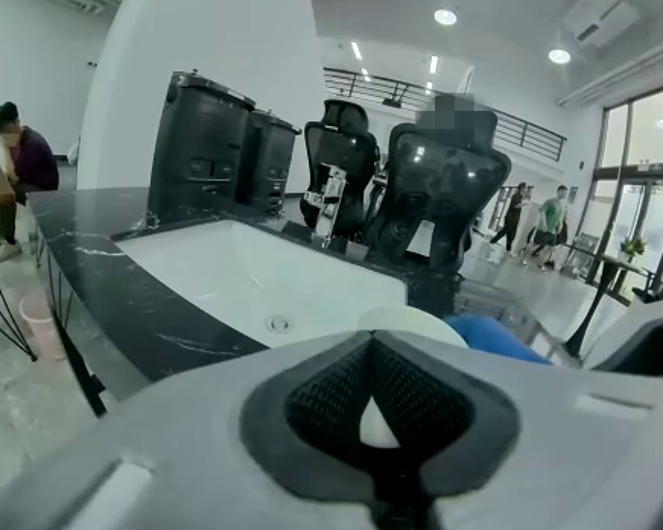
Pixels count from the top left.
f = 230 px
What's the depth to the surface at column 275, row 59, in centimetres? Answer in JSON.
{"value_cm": 182.8}
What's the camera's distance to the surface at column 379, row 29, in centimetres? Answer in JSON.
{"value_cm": 366.1}
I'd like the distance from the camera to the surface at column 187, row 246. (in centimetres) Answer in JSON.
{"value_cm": 42.7}
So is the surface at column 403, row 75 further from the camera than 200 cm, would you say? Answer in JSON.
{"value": true}
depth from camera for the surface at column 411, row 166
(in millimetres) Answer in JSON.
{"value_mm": 833}
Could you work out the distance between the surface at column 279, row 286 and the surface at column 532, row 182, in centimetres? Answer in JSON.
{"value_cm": 707.1}
